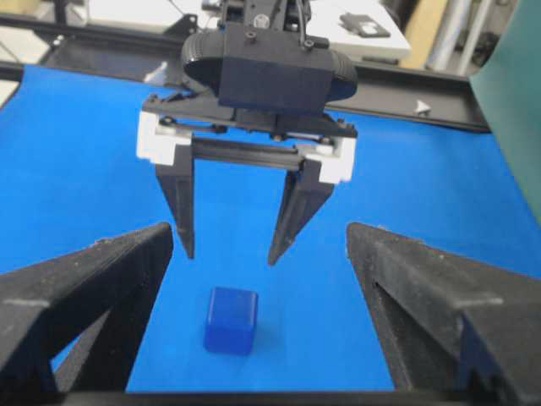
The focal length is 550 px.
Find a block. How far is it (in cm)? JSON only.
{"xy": [230, 320], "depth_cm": 43.4}
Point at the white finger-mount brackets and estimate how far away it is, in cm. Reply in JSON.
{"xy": [161, 139], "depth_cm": 31.2}
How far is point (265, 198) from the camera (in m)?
0.624
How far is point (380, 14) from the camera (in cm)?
125.3
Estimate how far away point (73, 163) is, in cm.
61.0
